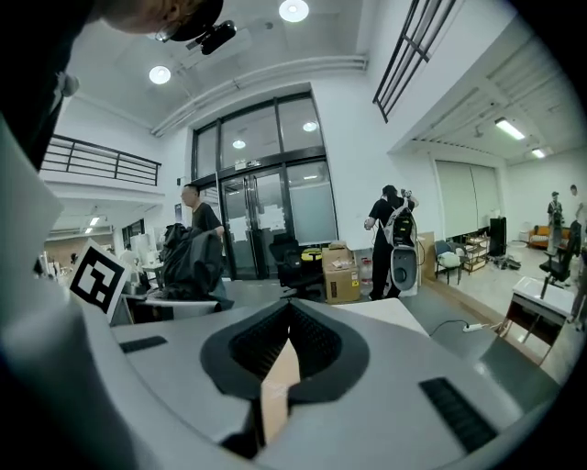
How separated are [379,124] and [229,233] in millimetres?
4109

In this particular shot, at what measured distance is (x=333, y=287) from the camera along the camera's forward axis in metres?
1.85

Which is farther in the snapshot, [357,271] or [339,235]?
[339,235]

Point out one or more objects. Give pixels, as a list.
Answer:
- umbrella [193,261]

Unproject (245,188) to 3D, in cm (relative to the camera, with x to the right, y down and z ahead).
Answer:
(-109.7, -107.4, 298.1)

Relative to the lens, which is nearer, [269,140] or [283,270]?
[283,270]

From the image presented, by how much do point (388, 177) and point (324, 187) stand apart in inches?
50.75

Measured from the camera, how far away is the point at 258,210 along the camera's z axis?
9.763 ft

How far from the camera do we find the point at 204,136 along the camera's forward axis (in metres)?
3.06

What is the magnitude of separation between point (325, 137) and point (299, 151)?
0.60m

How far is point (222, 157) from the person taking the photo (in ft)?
9.89

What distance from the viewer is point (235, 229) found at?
309.4 centimetres

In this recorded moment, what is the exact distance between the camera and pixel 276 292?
2.37m

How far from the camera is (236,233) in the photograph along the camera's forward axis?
3098mm

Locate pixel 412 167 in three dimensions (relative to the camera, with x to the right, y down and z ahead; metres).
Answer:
(2.395, -1.368, 2.100)

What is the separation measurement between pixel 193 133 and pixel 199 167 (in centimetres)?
118.6

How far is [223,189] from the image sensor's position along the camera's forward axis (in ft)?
10.07
